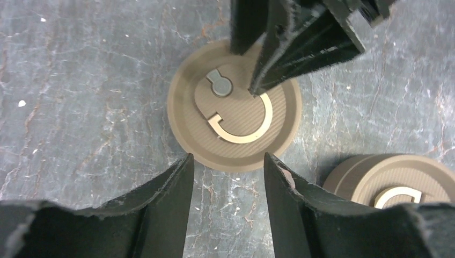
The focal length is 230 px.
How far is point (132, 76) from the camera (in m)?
0.260
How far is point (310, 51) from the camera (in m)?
0.142
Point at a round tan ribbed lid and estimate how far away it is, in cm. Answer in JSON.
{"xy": [231, 126], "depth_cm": 19.8}
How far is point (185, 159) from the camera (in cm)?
13.0
